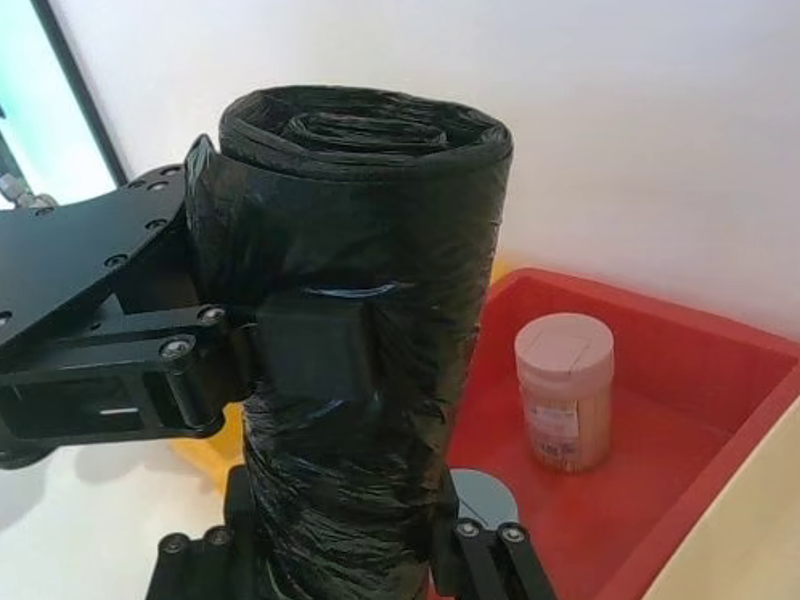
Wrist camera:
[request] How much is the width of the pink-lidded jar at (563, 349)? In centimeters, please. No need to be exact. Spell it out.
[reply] Five centimetres.
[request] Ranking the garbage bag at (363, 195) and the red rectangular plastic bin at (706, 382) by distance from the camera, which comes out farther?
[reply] The red rectangular plastic bin.
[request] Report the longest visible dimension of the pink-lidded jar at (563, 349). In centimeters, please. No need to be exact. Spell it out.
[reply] Nine centimetres.
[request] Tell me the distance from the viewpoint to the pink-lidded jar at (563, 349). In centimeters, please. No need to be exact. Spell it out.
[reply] Thirty-three centimetres.
